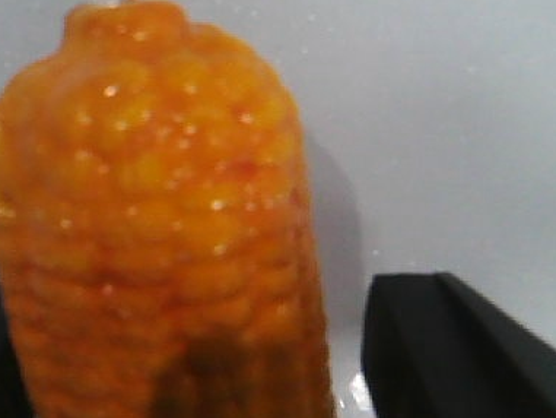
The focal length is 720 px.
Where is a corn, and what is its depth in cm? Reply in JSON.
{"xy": [143, 193], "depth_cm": 8.3}
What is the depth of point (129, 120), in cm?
8.4
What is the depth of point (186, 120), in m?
0.085
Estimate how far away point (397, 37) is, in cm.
12.2
